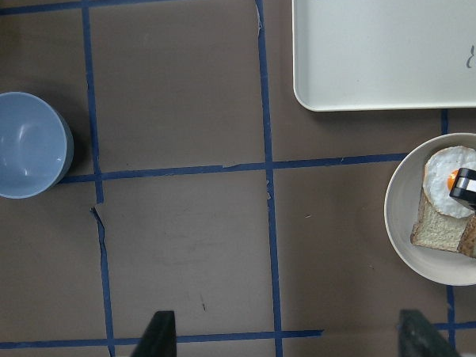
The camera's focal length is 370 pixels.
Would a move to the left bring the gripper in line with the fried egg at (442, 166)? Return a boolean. False
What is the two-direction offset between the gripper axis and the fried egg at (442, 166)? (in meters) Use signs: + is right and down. [0.225, -0.050]
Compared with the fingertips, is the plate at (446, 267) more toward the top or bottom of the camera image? Top
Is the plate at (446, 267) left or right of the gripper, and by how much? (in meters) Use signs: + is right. 0.241
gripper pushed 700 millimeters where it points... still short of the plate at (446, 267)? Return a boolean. False
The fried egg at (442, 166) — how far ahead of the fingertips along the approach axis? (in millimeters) 321
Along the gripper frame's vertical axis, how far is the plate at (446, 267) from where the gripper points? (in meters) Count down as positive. 0.087
